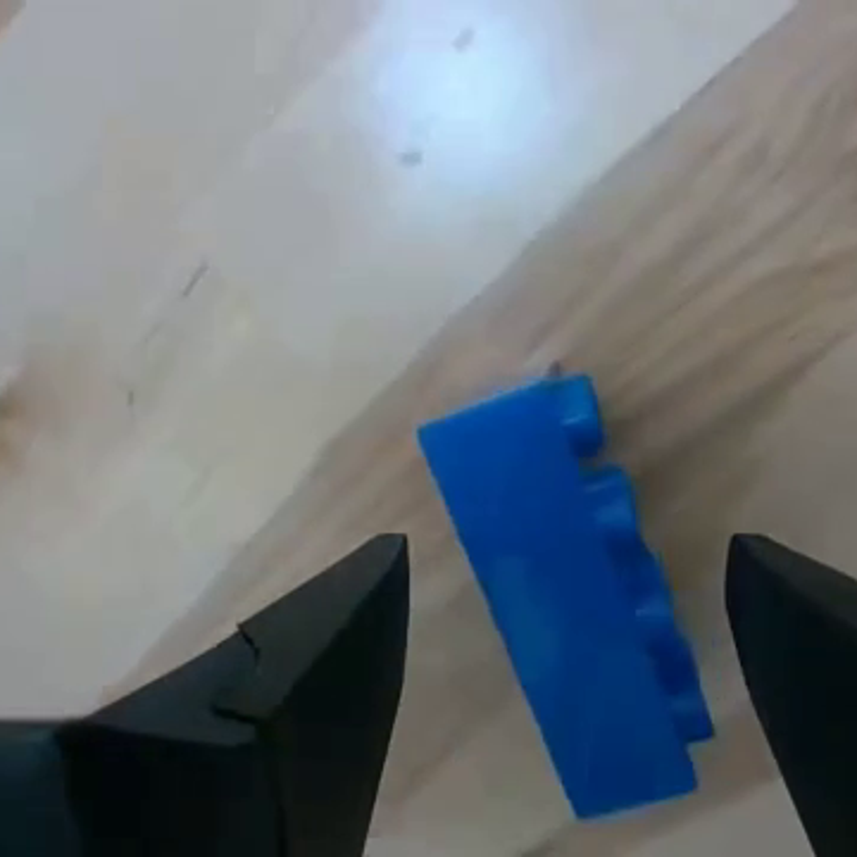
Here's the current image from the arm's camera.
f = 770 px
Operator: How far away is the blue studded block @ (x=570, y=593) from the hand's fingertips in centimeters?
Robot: 0.8 cm
